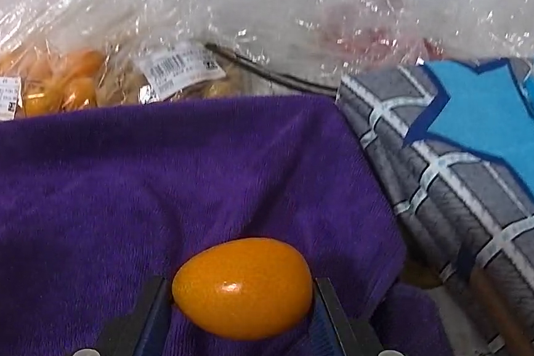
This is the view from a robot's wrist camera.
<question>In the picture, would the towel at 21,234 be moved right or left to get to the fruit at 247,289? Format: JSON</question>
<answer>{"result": "right"}</answer>
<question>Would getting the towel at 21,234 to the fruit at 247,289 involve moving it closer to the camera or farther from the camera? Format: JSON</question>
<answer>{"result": "closer"}</answer>
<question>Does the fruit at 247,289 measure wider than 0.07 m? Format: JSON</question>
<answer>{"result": false}</answer>
